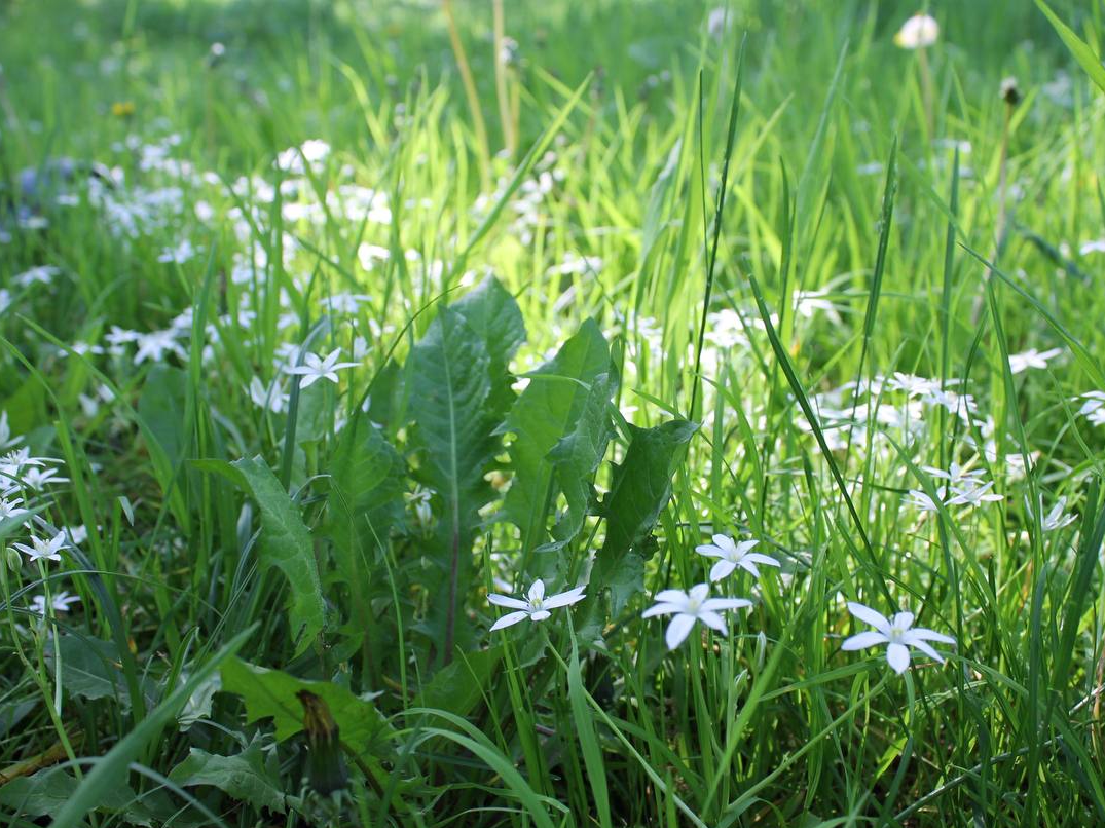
| approx. length of the star of bethlehem flower at (894, 636) (centimeters) | 3.8 |
| camera depth of the star of bethlehem flower at (894, 636) (centimeters) | 51.6 |
